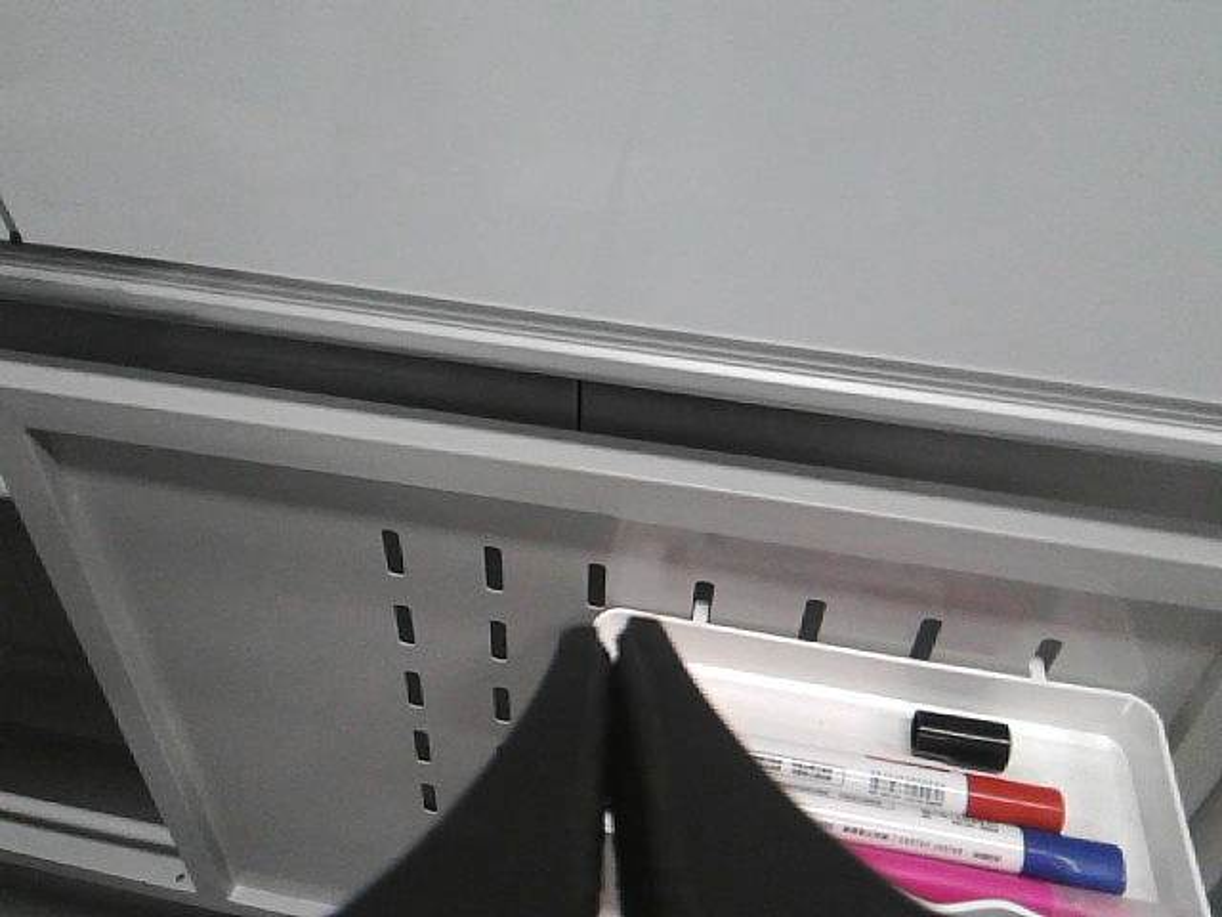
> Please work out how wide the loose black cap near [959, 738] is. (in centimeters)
Looks like 1.7 cm.
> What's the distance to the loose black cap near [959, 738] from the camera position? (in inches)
About 13.5 in from the camera.
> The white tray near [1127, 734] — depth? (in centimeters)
Somewhere near 34.2 cm.
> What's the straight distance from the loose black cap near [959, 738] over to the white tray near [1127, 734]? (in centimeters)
It comes to 6.0 cm.
